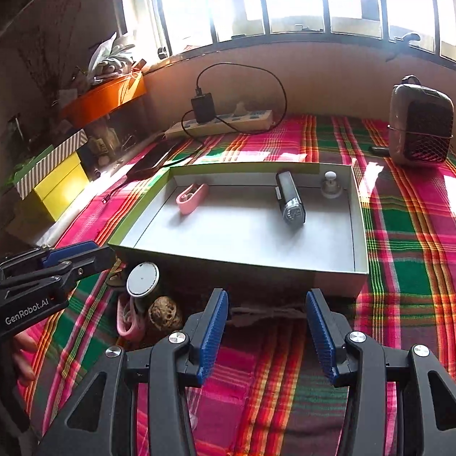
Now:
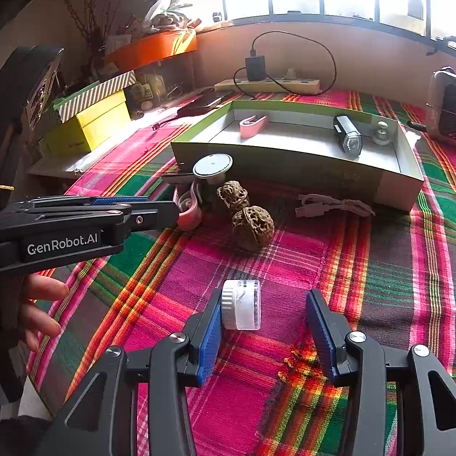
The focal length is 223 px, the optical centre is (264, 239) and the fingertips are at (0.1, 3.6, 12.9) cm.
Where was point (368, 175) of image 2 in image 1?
[299, 277]
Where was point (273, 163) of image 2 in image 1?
[200, 270]
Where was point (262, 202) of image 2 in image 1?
[196, 307]
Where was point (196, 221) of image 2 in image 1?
[140, 335]
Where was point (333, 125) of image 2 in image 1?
[275, 186]
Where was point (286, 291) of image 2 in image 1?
[218, 406]
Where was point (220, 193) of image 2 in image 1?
[151, 315]
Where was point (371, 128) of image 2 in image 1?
[319, 178]
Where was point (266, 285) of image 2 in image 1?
[201, 400]
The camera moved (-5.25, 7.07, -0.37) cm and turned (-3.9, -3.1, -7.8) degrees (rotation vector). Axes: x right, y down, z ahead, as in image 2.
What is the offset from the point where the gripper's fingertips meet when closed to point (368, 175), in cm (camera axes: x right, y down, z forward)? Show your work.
In image 1: (299, 277)
Lens distortion: too large to triangulate
Depth ≈ 15.9 cm
Right of the camera ≈ 8.3 cm
Down from the camera ≈ -5.1 cm
From the fingertips = (right, down, depth) - fingertips = (8.3, -5.1, 15.9) - (0.1, 3.6, 12.9) = (8.2, -8.7, 3.0) cm
Between the fingers? no
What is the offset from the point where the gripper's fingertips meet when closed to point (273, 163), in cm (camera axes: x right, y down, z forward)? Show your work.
In image 1: (200, 270)
Lens distortion: small
With the camera's turn undone = (200, 270) rotated by (3.9, 3.1, 7.8) degrees = (211, 246)
Parallax in y = 246 - 163 = 83 px
Pixels from centre = 246 - 239 = 7 px
Depth = (focal length · move down - pixels from centre · move ahead) / parallax = (223 · 7.07 - 7 · (-0.37)) / 83 = (1576.61 - (-2.59)) / 83 = 1579.2 / 83 = 19.0 cm
Right of the camera ≈ 0.8 cm
Down from the camera ≈ -6.7 cm
From the fingertips = (right, down, depth) - fingertips = (0.8, -6.7, 19.0) - (0.1, 3.6, 12.9) = (0.7, -10.3, 6.1) cm
Between the fingers? no
